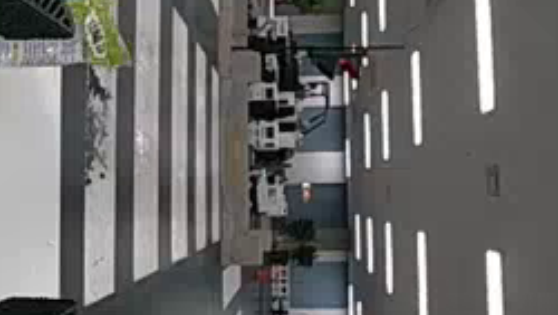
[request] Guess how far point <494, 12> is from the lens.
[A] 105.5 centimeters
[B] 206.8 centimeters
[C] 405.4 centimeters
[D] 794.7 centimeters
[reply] [C] 405.4 centimeters
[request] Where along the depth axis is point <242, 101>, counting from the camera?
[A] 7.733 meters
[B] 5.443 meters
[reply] [A] 7.733 meters
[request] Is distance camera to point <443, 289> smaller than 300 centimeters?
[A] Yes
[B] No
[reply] [B] No
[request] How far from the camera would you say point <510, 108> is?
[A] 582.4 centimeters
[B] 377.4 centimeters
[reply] [B] 377.4 centimeters
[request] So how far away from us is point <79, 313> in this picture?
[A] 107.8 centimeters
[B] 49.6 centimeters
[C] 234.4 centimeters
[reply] [C] 234.4 centimeters
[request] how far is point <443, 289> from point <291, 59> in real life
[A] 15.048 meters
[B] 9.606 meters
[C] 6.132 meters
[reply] [C] 6.132 meters
